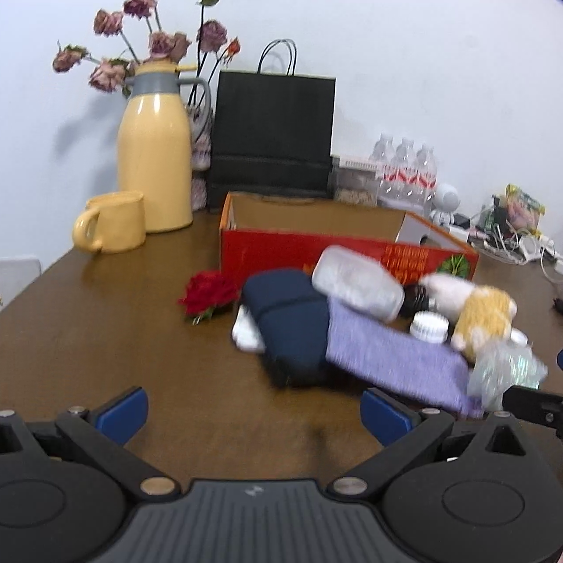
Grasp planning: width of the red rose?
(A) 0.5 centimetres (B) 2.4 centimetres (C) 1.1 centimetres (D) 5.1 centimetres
(D)
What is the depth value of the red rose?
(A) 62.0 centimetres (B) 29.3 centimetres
(B)
